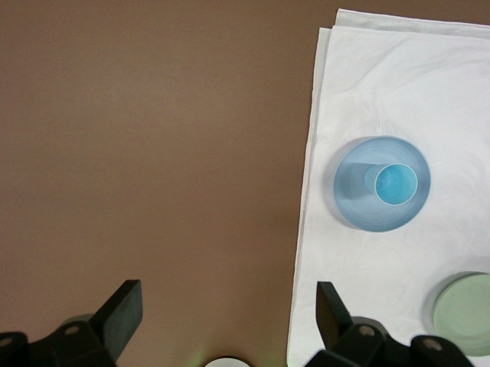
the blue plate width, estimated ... 195 millimetres.
